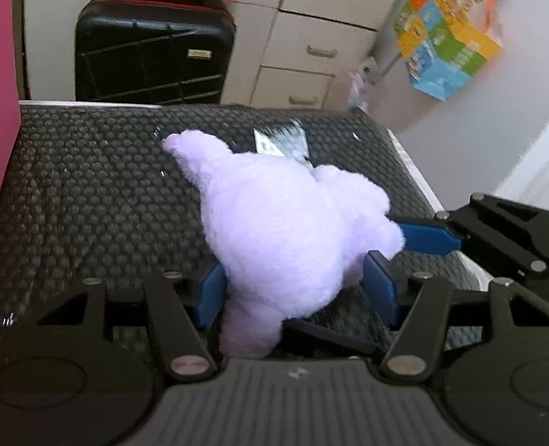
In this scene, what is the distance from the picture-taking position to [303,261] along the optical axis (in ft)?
0.450

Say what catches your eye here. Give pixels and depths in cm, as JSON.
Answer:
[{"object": "black suitcase", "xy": [152, 48], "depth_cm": 66.9}, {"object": "black bumpy mat", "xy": [92, 203], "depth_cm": 19.8}, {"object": "shiny silver packet", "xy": [284, 142], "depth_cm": 26.8}, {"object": "soft purple plush toy", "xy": [285, 227], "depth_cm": 13.9}]

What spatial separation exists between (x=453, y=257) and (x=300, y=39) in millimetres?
924

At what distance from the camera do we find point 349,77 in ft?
3.522

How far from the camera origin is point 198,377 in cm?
6.0

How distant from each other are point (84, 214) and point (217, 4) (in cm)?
75.6

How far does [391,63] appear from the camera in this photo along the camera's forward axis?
0.995 m

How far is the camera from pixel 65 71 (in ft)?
2.818

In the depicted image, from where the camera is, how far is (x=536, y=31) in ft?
1.669

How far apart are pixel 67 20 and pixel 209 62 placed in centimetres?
44.1

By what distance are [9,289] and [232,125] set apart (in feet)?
0.620

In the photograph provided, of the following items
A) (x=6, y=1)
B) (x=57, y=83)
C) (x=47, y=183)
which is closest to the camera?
(x=6, y=1)

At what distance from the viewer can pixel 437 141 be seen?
2.699 feet

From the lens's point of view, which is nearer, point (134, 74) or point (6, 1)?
point (6, 1)

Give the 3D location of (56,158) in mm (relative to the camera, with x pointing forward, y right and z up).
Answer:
(208, -142, 37)

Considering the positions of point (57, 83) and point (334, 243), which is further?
point (57, 83)

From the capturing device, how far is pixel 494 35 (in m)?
0.588

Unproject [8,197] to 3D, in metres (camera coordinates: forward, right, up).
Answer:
(0.178, -0.159, 0.009)
